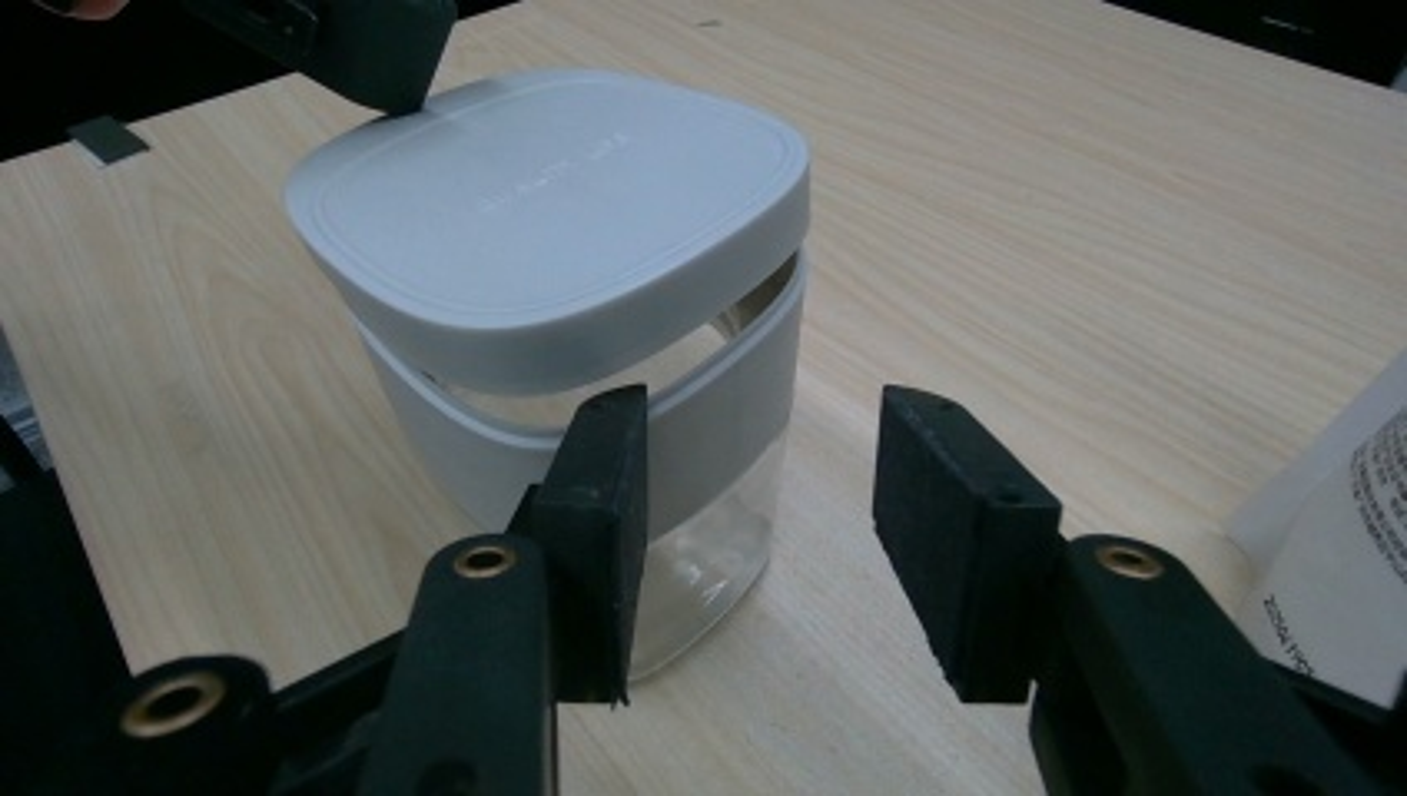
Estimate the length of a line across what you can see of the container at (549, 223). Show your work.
Real size ≈ 13.6 cm
Edges: (493, 80), (759, 574)
Size in pixels = √((759 − 493)² + (574 − 80)²) = 561 px
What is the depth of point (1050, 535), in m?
0.073
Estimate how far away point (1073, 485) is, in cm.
22.0
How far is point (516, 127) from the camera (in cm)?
13.9
